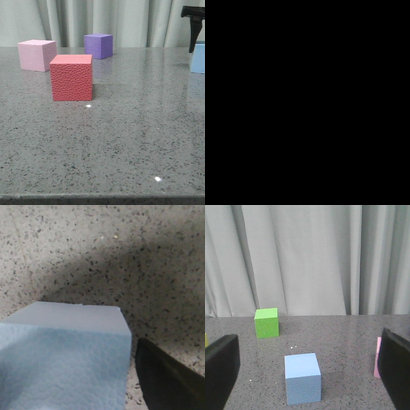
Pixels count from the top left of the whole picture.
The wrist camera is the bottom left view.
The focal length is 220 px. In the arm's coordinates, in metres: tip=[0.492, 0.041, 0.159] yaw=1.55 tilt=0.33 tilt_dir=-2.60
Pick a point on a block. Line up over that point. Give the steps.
Block: at (64, 362)
Spot straight below the gripper: (76, 358)
Gap right in the picture ~ -0.001 m
Gap up in the picture ~ 0.006 m
Picture right, in the arm's axes = (cos(yaw), sin(yaw)) = (cos(1.55), sin(1.55)) = (0.021, 1.000)
Picture up, in the arm's axes = (-sin(yaw), cos(yaw)) = (-1.000, 0.021)
Move = gap right * picture right + gap up * picture up = -0.001 * (0.021, 1.000) + 0.006 * (-1.000, 0.021) = (-0.006, -0.001) m
Target = tip + move = (0.492, 0.041) + (-0.006, -0.001) = (0.486, 0.040) m
Distance to move = sqrt((-0.006)**2 + (-0.001)**2) = 0.006 m
Lined up already (within 0.02 m)? 0.006 < 0.02, so yes
